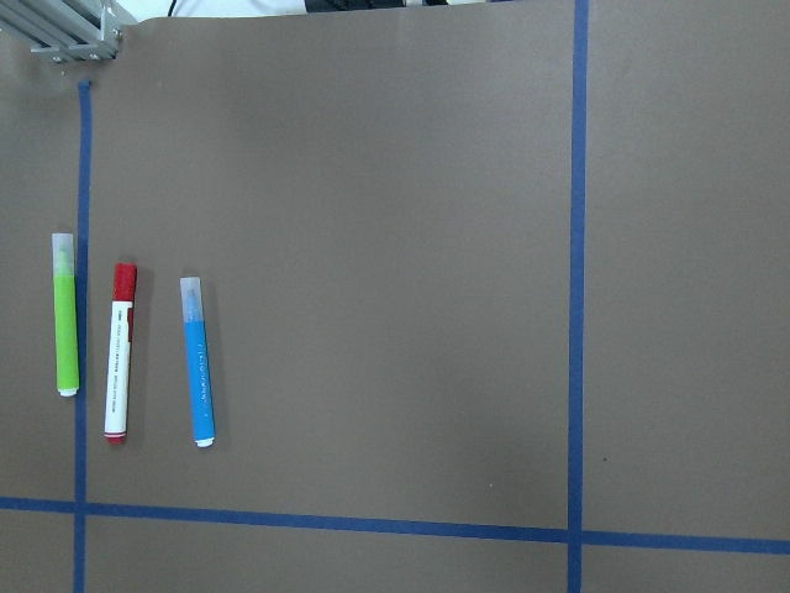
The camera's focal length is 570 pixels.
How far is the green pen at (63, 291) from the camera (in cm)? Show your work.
Real size ≈ 13.3 cm
Opposite edges: (61, 233), (68, 395)
Apparent size = √((68 - 61)² + (395 - 233)²) = 162 px
Distance from the camera = focal length × real size / apparent size = 570 × 13.3 / 162 = 46.8 cm
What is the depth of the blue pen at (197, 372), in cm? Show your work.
Real size ≈ 13.4 cm
Opposite edges: (190, 277), (204, 447)
Apparent size = √((204 - 190)² + (447 - 277)²) = 171 px
Distance from the camera = focal length × real size / apparent size = 570 × 13.4 / 171 = 44.7 cm
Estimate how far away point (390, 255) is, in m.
0.441
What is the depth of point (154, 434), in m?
0.463
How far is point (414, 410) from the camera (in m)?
0.435
